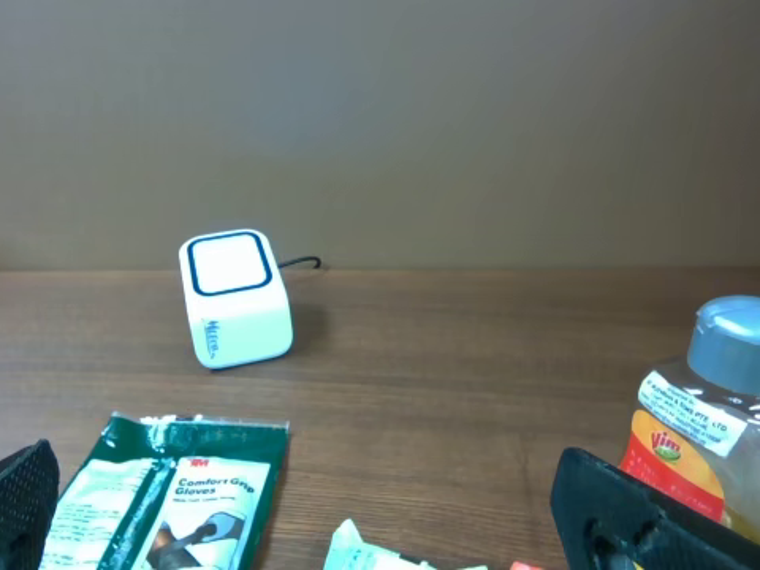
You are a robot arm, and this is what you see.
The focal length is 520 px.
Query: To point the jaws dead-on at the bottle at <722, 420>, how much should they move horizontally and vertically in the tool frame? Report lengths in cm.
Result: right 16.5, then down 6.2
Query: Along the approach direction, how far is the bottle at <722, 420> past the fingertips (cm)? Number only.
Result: 9.0
